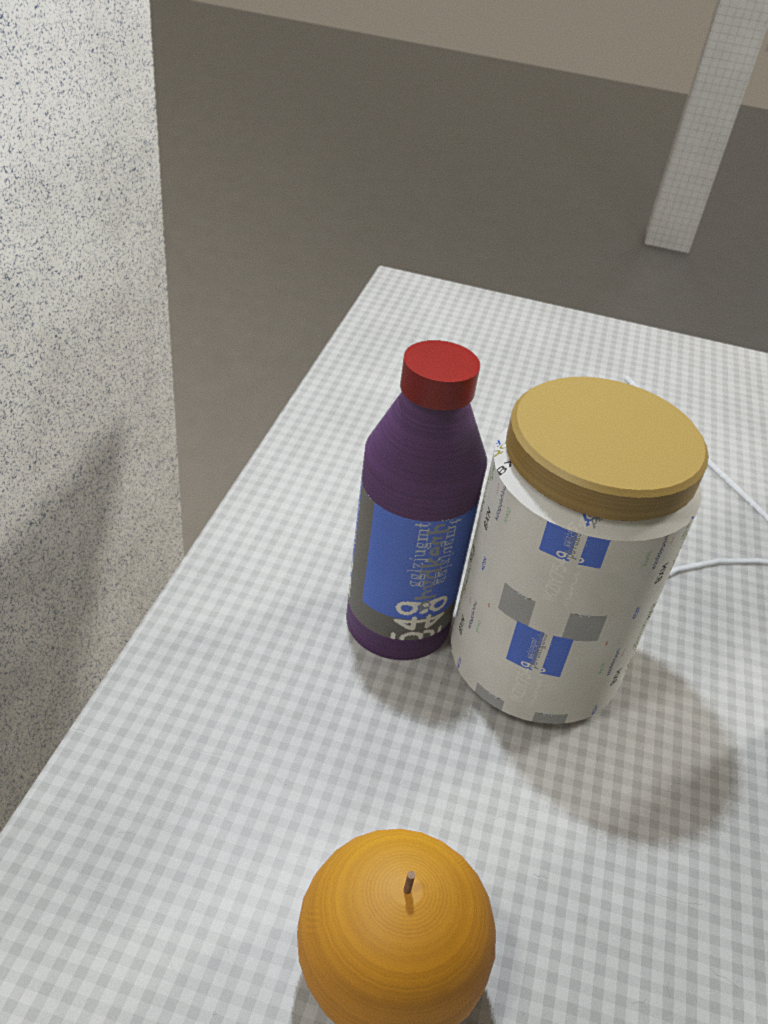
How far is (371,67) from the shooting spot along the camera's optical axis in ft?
13.522

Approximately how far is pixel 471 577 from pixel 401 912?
0.151 m

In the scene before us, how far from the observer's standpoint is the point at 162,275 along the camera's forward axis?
0.800 metres

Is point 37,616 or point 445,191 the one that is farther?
point 445,191

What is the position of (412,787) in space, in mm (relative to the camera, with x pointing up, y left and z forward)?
(-115, -12, 375)

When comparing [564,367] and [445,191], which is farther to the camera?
[445,191]

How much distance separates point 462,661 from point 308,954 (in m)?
0.158

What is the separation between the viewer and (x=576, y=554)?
33.2 centimetres

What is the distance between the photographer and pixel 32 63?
0.552m

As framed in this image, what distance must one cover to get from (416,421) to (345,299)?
218.1cm

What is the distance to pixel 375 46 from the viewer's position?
14.416 feet

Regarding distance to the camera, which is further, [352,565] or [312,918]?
[352,565]

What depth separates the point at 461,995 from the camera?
0.897 feet

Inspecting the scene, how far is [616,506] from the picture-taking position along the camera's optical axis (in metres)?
0.318

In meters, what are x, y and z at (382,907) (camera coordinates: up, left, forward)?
(-0.121, 0.000, 0.275)

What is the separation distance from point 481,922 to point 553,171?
11.273 feet

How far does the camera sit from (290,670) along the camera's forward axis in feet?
1.357
